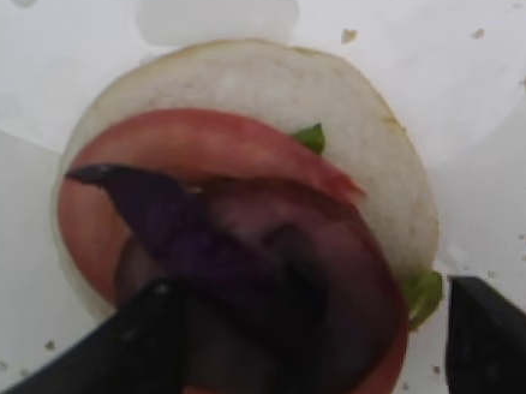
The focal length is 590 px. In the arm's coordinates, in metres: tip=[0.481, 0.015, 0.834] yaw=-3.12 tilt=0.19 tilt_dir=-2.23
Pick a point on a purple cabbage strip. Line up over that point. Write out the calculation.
Purple cabbage strip: pixel (198, 254)
Where the gripper would land: (317, 318)
Offset right in the picture ~ -0.024 m
Offset up in the picture ~ 0.016 m
Picture right, in the arm's axes = (cos(yaw), sin(yaw)) = (cos(-3.12), sin(-3.12)) = (-1.000, -0.022)
Picture up, in the arm's axes = (-sin(yaw), cos(yaw)) = (0.022, -1.000)
Move = offset right * picture right + offset up * picture up = -0.024 * (-1.000, -0.022) + 0.016 * (0.022, -1.000) = (0.024, -0.015) m
Target = tip + move = (0.481, 0.015) + (0.024, -0.015) = (0.505, 0.000) m
Length of the move = sqrt(0.024**2 + (-0.015)**2) = 0.028 m
Already lined up (within 0.02 m)? 0.028 >= 0.02, so no
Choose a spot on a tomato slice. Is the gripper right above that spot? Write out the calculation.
Tomato slice: pixel (186, 153)
Where the gripper would land: (317, 318)
Offset right in the picture ~ -0.026 m
Offset up in the picture ~ 0.034 m
Picture right, in the arm's axes = (cos(yaw), sin(yaw)) = (cos(-3.12), sin(-3.12)) = (-1.000, -0.022)
Picture up, in the arm's axes = (-sin(yaw), cos(yaw)) = (0.022, -1.000)
Move = offset right * picture right + offset up * picture up = -0.026 * (-1.000, -0.022) + 0.034 * (0.022, -1.000) = (0.027, -0.033) m
Target = tip + move = (0.481, 0.015) + (0.027, -0.033) = (0.508, -0.018) m
Length of the move = sqrt(0.027**2 + (-0.033)**2) = 0.043 m
Lined up (within 0.02 m)? 0.043 >= 0.02, so no
